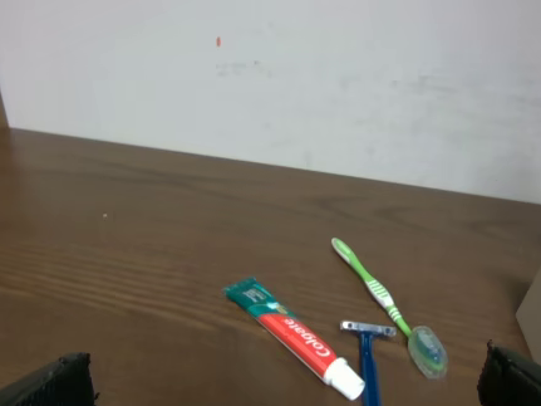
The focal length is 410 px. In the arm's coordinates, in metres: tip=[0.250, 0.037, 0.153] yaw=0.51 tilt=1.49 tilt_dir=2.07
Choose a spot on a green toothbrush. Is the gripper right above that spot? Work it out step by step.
Green toothbrush: pixel (428, 352)
Going straight down, the gripper lands: below the picture
Error right in the picture ≈ 0.131 m
Error up in the picture ≈ 0.152 m
Picture right, in the arm's axes = (cos(yaw), sin(yaw)) = (cos(0.51), sin(0.51)) = (0.873, 0.488)
Picture up, in the arm's axes = (-sin(yaw), cos(yaw)) = (-0.488, 0.873)
Move = error right × picture right + error up × picture up = 0.131 × (0.873, 0.488) + 0.152 × (-0.488, 0.873) = (0.040, 0.197) m
New position = tip + move = (0.250, 0.037) + (0.040, 0.197) = (0.290, 0.234) m
Distance to move = √(0.040² + 0.197²) = 0.201 m
Lined up (within 0.02 m)? 0.201 ≥ 0.02, so no
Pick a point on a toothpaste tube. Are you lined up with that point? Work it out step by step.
Toothpaste tube: pixel (246, 293)
Going straight down, the gripper lands: below the picture
Error right in the picture ≈ -0.011 m
Error up in the picture ≈ 0.209 m
Picture right, in the arm's axes = (cos(yaw), sin(yaw)) = (cos(0.51), sin(0.51)) = (0.873, 0.488)
Picture up, in the arm's axes = (-sin(yaw), cos(yaw)) = (-0.488, 0.873)
Move = error right × picture right + error up × picture up = -0.011 × (0.873, 0.488) + 0.209 × (-0.488, 0.873) = (-0.112, 0.177) m
New position = tip + move = (0.250, 0.037) + (-0.112, 0.177) = (0.138, 0.214) m
Distance to move = √((-0.112)² + 0.177²) = 0.209 m
Lined up (within 0.02 m)? 0.209 ≥ 0.02, so no
